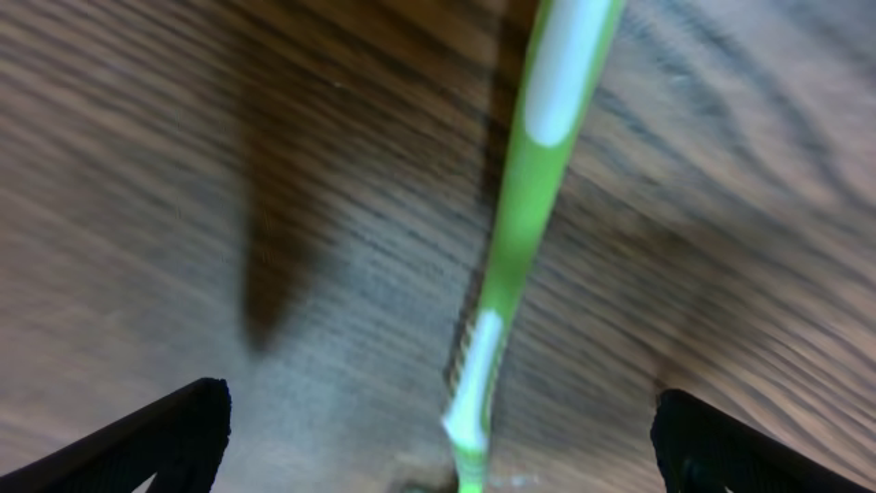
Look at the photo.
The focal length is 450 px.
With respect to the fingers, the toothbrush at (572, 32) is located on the right.
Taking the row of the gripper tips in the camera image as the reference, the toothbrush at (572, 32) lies above it.
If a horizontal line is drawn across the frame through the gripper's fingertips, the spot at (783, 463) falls below it.
